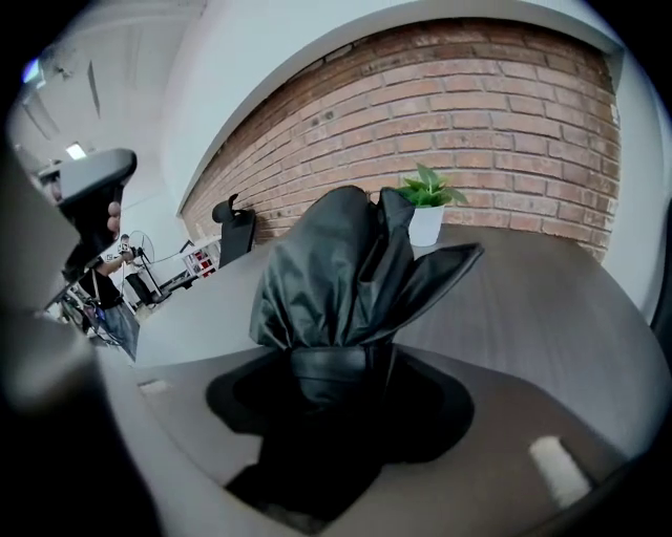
range to the spot at pixel <331, 317>:
79 mm
distance between the spot at pixel <281, 132> and the spot at pixel <210, 178>:
1090 mm
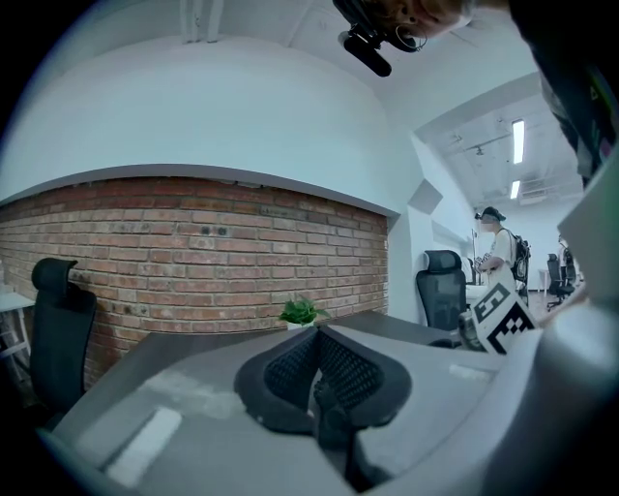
range to the spot at pixel <267, 244>:
642 mm
distance between the spot at pixel <240, 321> and the spot at pixel <213, 200>:
540 mm
